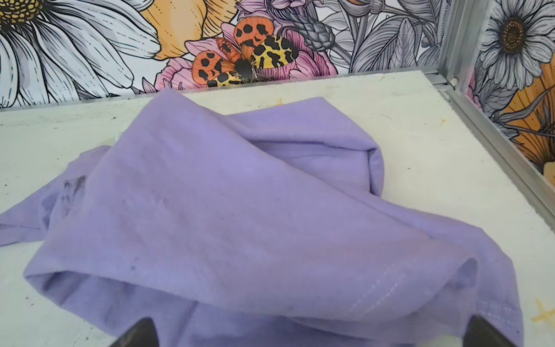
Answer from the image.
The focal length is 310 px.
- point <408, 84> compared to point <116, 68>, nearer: point <408, 84>
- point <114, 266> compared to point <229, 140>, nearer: point <114, 266>
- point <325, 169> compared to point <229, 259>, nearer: point <229, 259>
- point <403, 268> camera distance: 13.8 cm
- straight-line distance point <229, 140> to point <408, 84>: 28.5 cm
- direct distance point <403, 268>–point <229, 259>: 8.3 cm
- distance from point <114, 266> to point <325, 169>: 13.9 cm
